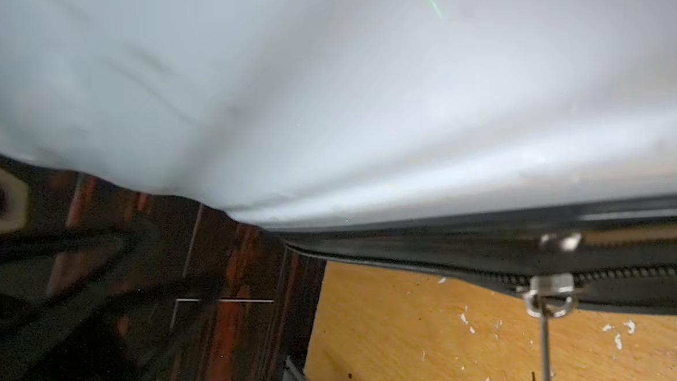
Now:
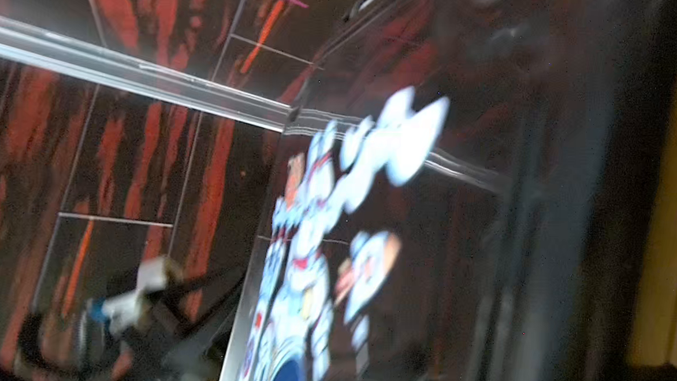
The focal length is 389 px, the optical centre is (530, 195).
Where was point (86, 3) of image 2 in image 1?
out of view
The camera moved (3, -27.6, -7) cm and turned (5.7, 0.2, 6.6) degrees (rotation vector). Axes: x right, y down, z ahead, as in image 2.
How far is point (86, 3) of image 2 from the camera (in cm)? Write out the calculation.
In image 1: out of view, so can't triangulate
Depth by eye: about 42.5 cm
